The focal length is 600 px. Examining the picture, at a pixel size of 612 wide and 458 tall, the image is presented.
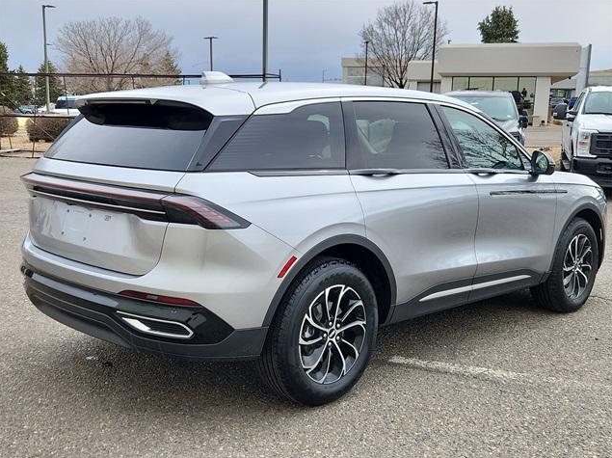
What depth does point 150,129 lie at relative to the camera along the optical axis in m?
3.11

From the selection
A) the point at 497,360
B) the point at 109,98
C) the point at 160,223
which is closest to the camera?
the point at 160,223

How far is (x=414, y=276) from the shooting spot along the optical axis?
3658mm

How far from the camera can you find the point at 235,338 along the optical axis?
113 inches

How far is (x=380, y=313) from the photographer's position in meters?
3.67

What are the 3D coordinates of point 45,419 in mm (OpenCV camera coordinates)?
(-1331, 976, 3077)

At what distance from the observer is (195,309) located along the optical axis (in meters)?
2.76

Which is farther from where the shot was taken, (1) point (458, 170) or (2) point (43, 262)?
(1) point (458, 170)

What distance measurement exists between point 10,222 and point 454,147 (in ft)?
21.4

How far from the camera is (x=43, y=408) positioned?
320 centimetres

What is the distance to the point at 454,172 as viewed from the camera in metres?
4.00

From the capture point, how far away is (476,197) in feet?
13.2

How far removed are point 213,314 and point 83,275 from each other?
72 centimetres

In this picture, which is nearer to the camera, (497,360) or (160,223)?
(160,223)

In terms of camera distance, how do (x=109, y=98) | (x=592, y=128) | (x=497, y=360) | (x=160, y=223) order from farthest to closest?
1. (x=592, y=128)
2. (x=497, y=360)
3. (x=109, y=98)
4. (x=160, y=223)

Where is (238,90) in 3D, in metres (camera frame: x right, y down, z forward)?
(-0.36, -0.75, 3.25)

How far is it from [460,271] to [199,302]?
1924 mm

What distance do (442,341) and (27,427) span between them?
107 inches

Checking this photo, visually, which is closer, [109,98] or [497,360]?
[109,98]

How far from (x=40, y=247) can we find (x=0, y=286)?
236 cm

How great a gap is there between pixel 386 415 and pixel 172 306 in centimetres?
130

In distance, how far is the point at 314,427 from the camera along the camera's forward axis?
10.1ft

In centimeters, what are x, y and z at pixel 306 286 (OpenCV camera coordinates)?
(0, 29, 307)
